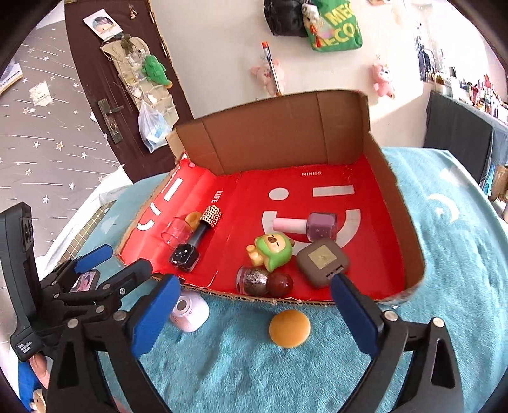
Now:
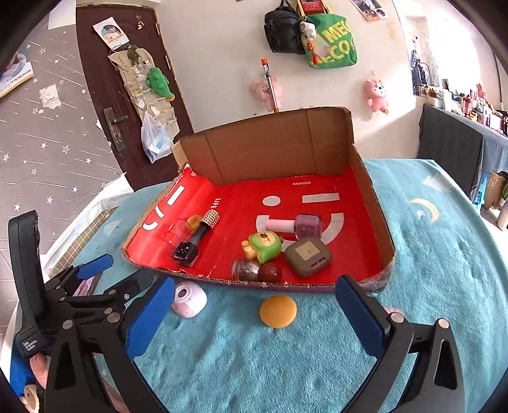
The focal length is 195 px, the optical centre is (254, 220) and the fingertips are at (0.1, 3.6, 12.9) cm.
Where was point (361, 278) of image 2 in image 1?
[385, 292]
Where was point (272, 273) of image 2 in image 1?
[282, 284]
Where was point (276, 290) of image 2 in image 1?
[287, 305]
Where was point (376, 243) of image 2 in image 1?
[398, 248]
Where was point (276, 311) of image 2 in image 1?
[287, 328]
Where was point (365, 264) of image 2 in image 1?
[386, 272]
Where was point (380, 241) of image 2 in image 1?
[404, 246]
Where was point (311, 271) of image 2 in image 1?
[326, 282]
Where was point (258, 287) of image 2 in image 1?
[267, 302]
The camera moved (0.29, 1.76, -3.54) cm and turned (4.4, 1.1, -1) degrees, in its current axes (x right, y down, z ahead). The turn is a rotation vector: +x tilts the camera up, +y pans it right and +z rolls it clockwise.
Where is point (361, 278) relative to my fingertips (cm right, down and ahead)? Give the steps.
In image 1: (385, 292)
Lens distortion: too large to triangulate
Depth by eye ≈ 18.3 cm
Right of the camera ≈ 11.7 cm
Down from the camera ≈ 6.3 cm
From the fingertips = (right, down, depth) - fingertips = (11.7, 6.3, 18.3) - (0.1, 3.6, 12.9) = (11.6, 2.7, 5.4) cm
Between the fingers? no
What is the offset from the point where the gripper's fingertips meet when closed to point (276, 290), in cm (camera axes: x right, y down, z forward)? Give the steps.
In image 1: (287, 305)
Lens distortion: small
Without the rotation = (287, 305) rotated by (-4.4, -1.1, 1) degrees = (283, 324)
Shift in y = 324 - 290 = 34 px
Pixels from centre = 324 - 220 = 104 px
Depth = (focal length * move down - pixels from centre * move ahead) / shift = (195 * 1.76 - 104 * (-3.54)) / 34 = (343.2 - (-368.16)) / 34 = 711.36 / 34 = 20.9 cm
Right of the camera ≈ 2.5 cm
Down from the camera ≈ 7.8 cm
From the fingertips = (right, down, depth) - fingertips = (2.5, 7.8, 20.9) - (0.1, 3.6, 12.9) = (2.4, 4.2, 8.0) cm
Between the fingers? no
